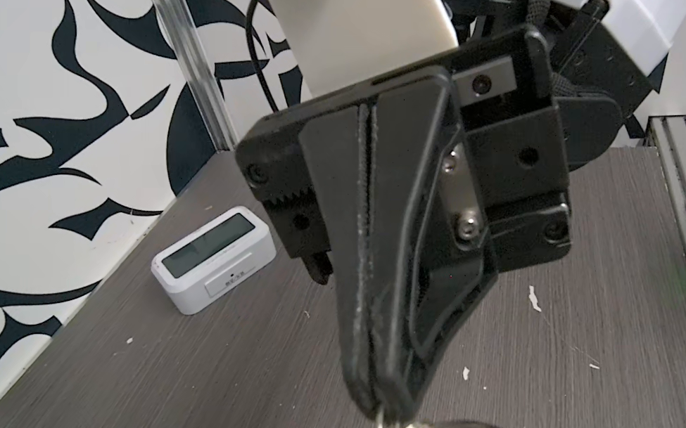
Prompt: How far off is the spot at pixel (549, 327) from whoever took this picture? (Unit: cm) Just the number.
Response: 44.1

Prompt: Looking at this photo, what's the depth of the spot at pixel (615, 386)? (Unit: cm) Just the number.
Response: 37.9

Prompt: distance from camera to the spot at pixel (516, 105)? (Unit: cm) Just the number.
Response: 14.7

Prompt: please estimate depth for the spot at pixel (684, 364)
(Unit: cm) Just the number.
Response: 37.9

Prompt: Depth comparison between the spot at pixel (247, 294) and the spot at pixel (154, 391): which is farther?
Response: spot at pixel (247, 294)

